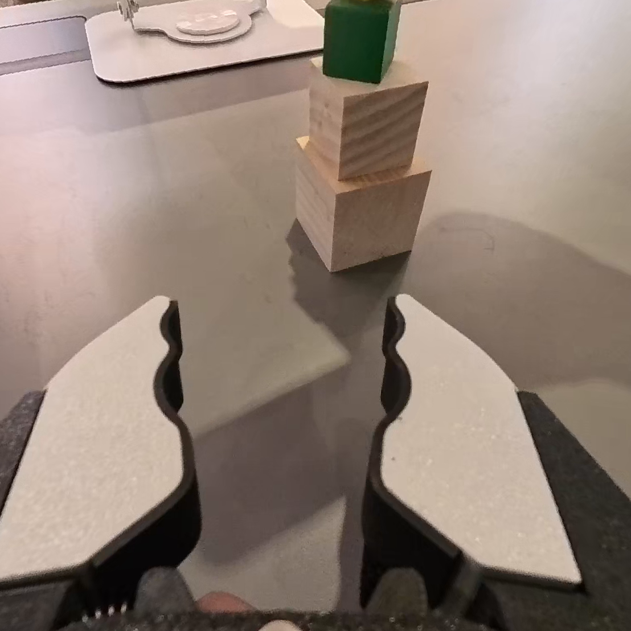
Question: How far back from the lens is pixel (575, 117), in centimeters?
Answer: 36.0 cm

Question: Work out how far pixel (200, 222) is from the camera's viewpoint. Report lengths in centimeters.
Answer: 27.4 cm

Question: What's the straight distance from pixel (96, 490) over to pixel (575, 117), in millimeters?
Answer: 407 mm

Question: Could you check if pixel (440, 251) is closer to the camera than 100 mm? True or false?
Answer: false

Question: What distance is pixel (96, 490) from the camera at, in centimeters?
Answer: 6.8 cm

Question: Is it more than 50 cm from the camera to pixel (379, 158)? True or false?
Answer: false

